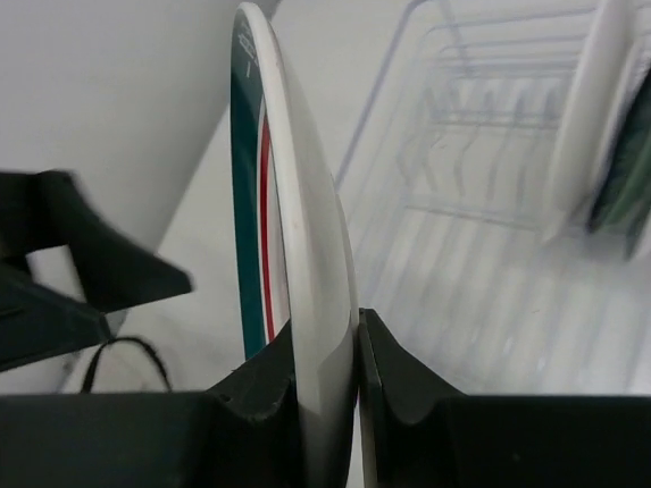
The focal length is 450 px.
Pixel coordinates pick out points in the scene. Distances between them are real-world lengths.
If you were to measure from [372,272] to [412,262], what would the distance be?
0.166 feet

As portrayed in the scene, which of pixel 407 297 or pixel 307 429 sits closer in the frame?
pixel 307 429

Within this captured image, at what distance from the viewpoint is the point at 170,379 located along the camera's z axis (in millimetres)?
643

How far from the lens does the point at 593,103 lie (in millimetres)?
251

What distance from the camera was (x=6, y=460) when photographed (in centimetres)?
3.1

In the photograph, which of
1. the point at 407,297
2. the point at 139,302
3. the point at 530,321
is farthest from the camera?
the point at 407,297

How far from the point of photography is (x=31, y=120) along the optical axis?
70.2 centimetres

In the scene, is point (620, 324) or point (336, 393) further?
point (620, 324)

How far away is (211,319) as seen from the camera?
25.12 inches

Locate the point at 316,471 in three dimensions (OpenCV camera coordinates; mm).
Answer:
(-2, 45, 88)

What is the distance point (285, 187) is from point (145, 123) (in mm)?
819

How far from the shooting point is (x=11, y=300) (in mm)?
194

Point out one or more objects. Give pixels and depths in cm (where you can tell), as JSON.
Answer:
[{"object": "pale plate", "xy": [591, 124], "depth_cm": 25.9}, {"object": "dark green-edged plate", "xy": [644, 135]}]

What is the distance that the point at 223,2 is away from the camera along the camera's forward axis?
2.843 feet

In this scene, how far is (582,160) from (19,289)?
30.9 cm

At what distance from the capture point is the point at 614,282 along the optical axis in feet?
1.198

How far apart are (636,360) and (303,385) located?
360 millimetres

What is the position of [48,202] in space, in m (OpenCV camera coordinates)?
(-0.178, -0.027, 0.293)
